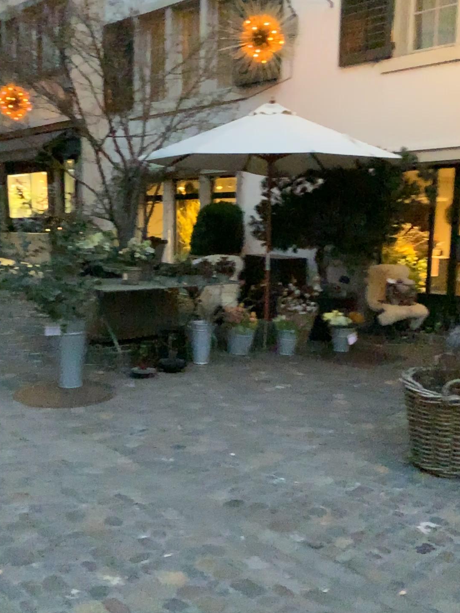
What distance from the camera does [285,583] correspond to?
8.25 feet

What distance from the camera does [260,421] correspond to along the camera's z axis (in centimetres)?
446

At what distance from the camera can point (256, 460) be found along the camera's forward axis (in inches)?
150

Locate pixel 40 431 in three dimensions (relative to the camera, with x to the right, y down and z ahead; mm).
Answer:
(-1148, 757, 4047)

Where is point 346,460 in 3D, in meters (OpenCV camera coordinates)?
(0.67, 0.88, 3.87)

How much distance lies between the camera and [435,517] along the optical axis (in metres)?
3.20

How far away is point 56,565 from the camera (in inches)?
99.0

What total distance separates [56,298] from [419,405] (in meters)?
2.52

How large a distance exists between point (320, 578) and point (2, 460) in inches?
72.2

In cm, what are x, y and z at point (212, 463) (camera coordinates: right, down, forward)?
(-10, 87, 373)

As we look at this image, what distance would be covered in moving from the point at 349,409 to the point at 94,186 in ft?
7.93

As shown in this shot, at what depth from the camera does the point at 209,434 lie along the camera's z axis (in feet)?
13.7

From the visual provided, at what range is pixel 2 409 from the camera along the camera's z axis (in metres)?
4.41

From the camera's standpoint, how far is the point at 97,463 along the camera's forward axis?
3612 mm

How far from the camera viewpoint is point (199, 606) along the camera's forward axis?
230cm

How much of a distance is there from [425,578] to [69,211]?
11.4 ft
